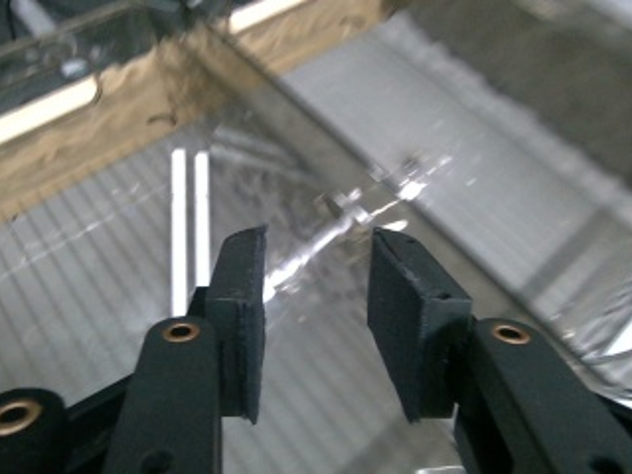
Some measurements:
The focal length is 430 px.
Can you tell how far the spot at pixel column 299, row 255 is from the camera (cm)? Approx. 22.3 centimetres
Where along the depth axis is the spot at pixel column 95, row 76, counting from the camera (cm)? Approx. 21.4 centimetres
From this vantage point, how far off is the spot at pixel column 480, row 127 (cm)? Approx. 29.1 centimetres
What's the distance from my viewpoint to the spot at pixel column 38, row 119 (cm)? Approx. 20.9 centimetres
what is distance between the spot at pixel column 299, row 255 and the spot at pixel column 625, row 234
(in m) Approx. 0.193 metres
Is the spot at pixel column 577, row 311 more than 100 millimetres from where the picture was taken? Yes
